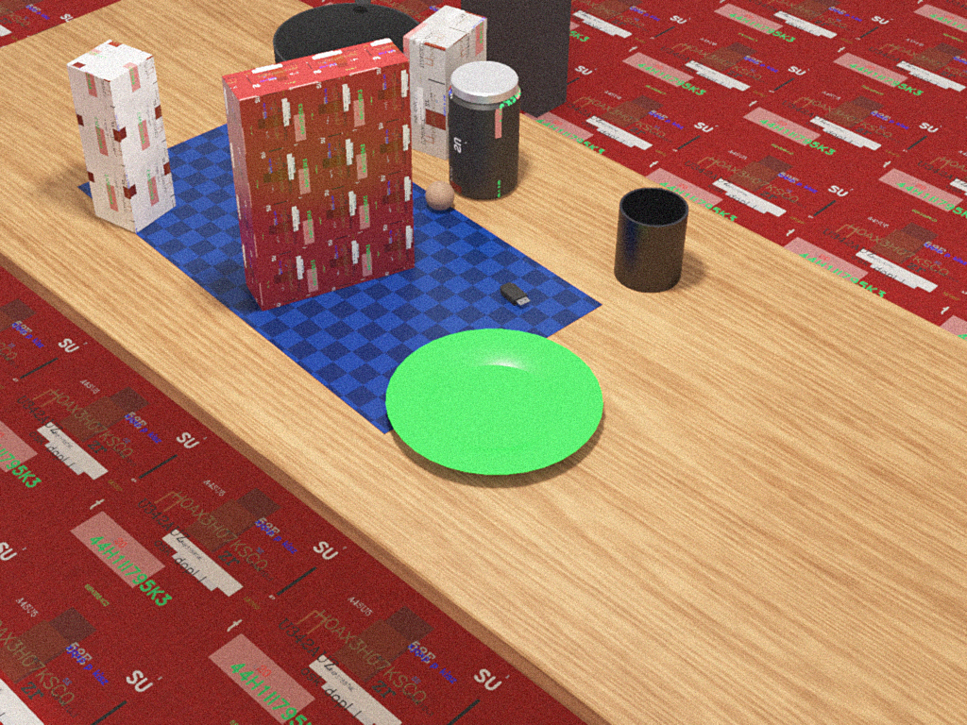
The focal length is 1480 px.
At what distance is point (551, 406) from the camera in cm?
156.9

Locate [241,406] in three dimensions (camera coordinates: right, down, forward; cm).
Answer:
(-25.7, 4.7, 157.2)

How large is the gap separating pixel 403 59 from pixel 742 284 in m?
0.481

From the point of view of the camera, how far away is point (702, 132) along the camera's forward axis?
10.408 feet

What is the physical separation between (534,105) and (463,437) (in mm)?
1780

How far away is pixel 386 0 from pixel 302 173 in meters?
2.128

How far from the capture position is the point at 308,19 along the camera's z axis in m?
2.007

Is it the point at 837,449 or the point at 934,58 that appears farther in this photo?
the point at 934,58

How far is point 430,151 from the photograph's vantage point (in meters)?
1.941

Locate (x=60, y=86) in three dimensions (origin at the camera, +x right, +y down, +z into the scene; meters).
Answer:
(-0.590, -0.385, 2.070)

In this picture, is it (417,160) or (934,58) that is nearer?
(417,160)

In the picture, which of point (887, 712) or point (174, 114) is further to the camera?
point (174, 114)

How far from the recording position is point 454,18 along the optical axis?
6.202 feet

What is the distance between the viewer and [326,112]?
156.9cm

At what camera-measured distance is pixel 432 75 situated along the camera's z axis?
6.119 ft

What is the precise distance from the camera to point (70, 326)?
2658 millimetres

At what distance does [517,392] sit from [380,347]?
169 millimetres

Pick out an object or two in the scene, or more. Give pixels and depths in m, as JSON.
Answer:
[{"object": "mug", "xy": [650, 245], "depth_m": 1.682}, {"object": "jar", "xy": [483, 129], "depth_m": 1.794}]
